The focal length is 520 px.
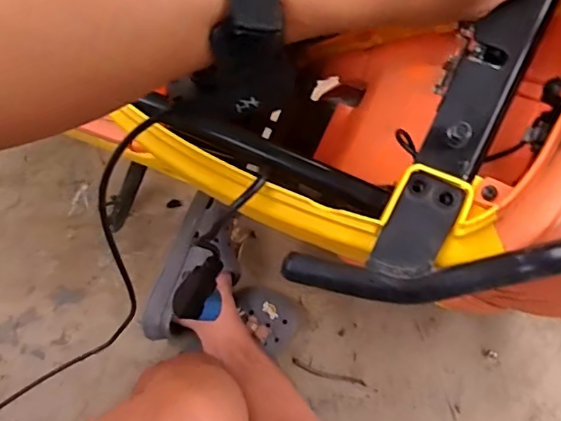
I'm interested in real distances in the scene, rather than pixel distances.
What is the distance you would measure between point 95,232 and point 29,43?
68.8cm

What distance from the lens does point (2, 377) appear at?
0.741 m

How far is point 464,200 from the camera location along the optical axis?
12.40 inches

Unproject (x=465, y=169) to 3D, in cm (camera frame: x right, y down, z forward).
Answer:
(10.9, -2.4, 32.7)

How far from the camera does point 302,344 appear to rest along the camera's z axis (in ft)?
2.676

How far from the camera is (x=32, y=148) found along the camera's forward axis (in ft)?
2.882

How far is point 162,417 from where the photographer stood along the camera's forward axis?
0.349m

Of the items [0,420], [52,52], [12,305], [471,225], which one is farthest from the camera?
[12,305]

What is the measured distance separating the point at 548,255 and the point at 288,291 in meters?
0.570

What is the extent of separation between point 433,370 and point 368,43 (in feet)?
1.632

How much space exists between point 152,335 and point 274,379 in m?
0.229

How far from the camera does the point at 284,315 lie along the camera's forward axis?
78.2cm

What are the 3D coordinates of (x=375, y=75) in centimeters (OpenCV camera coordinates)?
(11.0, -15.9, 64.0)

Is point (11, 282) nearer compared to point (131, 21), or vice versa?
point (131, 21)

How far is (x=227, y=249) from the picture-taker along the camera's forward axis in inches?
30.00

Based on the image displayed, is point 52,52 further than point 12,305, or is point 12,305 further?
point 12,305

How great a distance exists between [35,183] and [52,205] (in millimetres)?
53

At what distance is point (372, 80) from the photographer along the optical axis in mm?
643

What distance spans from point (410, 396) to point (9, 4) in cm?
76.9

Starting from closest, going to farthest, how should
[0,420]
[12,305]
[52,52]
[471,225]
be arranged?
[52,52], [471,225], [0,420], [12,305]

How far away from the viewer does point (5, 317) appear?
2.530ft

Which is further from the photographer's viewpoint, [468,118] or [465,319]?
[465,319]

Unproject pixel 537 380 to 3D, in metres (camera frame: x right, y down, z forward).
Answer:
(0.383, 0.259, 0.815)
